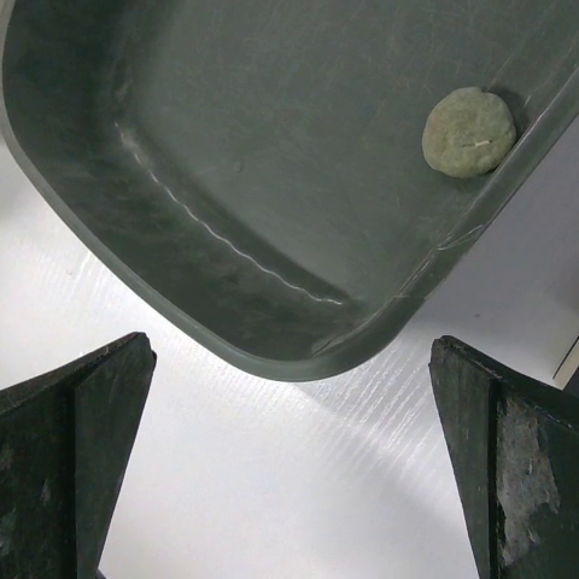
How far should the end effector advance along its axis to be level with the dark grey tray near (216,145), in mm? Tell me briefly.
About 143 mm.
